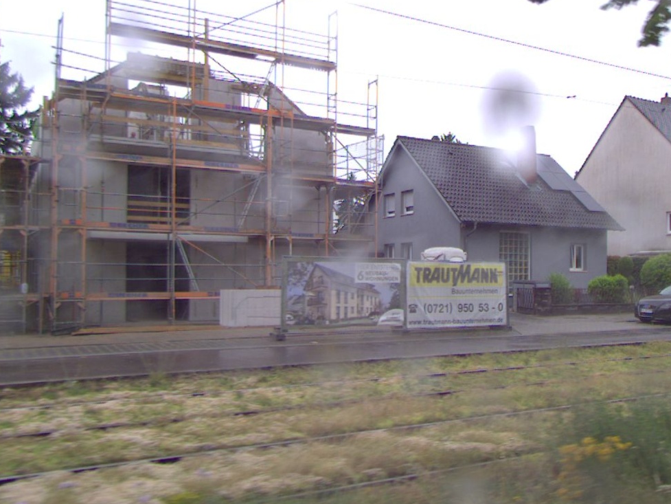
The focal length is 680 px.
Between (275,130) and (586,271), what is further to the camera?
(586,271)

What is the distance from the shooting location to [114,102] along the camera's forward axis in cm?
2199

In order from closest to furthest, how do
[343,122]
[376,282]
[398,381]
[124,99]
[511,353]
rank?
1. [398,381]
2. [511,353]
3. [376,282]
4. [124,99]
5. [343,122]

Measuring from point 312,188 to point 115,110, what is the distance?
24.6 feet

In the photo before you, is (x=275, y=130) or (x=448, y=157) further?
(x=448, y=157)

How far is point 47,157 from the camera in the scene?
21.9 meters

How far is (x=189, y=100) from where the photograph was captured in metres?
22.5

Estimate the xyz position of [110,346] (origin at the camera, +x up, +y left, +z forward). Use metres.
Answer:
(-1.85, 4.56, 14.17)

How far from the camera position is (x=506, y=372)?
1036 cm

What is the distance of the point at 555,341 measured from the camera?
1298 cm

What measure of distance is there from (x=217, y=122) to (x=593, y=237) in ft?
62.1

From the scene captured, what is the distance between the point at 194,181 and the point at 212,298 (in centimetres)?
408

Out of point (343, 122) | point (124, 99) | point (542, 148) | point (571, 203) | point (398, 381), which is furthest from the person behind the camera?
point (542, 148)

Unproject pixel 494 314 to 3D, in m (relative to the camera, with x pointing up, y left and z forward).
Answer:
(-1.76, -4.65, 19.36)

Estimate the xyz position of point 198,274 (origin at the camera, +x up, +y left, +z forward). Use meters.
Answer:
(-0.74, 4.80, 24.50)

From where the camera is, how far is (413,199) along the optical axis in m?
32.3

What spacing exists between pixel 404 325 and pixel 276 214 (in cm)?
936

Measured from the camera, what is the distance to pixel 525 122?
3322 centimetres

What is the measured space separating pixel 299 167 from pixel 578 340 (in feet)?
50.1

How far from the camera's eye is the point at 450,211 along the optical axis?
29.5 metres

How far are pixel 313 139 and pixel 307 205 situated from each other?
250 cm

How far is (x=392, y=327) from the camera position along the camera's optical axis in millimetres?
18321

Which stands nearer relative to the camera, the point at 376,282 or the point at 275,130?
the point at 376,282
